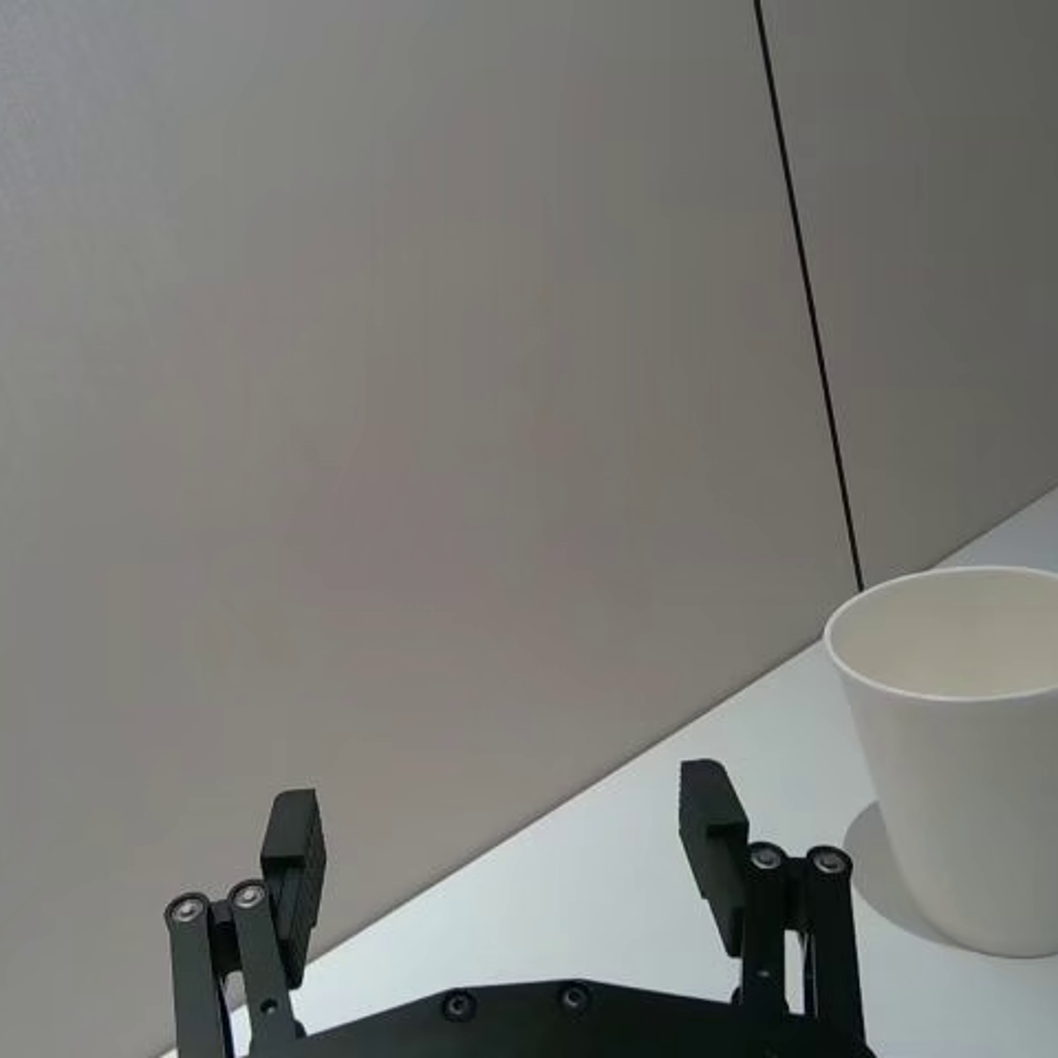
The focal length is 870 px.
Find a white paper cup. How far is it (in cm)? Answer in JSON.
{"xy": [981, 752], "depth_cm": 25.1}
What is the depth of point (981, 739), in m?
0.25
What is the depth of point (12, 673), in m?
0.32
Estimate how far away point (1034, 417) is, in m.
0.58
